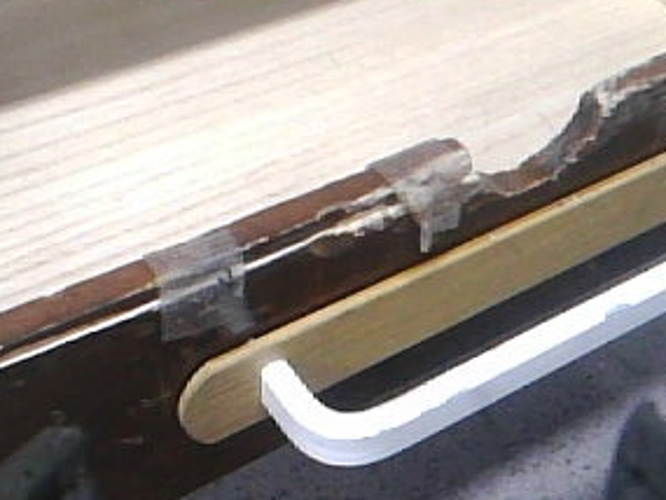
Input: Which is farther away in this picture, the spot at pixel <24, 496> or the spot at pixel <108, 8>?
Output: The spot at pixel <108, 8>
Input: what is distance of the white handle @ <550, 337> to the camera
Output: 275 mm
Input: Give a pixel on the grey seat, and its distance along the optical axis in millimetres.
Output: The camera can't see the grey seat from here.
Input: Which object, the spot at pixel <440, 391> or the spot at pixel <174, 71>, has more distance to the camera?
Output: The spot at pixel <174, 71>
